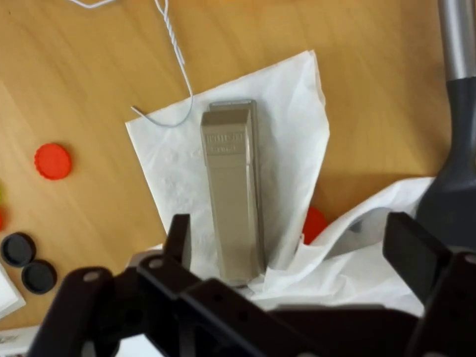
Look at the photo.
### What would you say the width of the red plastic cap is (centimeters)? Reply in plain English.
I'd estimate 3.5 cm.

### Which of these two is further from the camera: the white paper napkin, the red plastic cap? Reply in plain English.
It would be the red plastic cap.

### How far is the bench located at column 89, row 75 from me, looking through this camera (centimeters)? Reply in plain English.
It's roughly 30.6 cm from the lens.

